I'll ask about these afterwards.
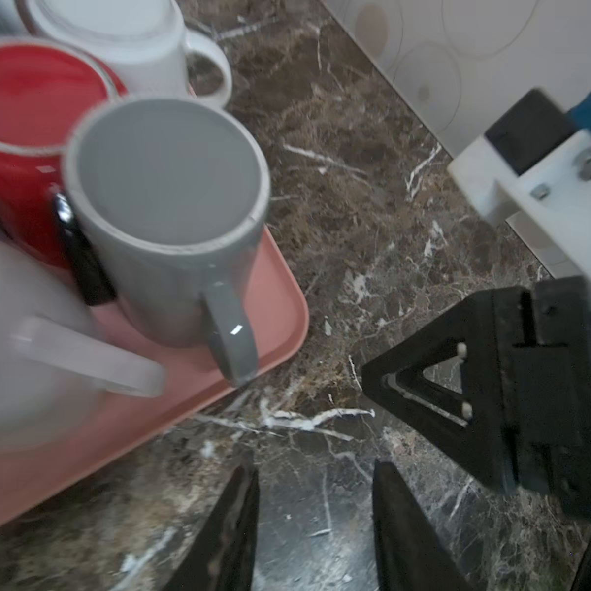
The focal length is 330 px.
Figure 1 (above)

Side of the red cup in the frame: left.
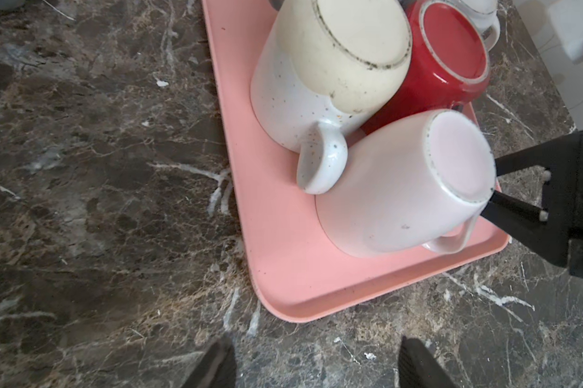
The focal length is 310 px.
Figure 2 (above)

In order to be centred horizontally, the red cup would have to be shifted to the left.
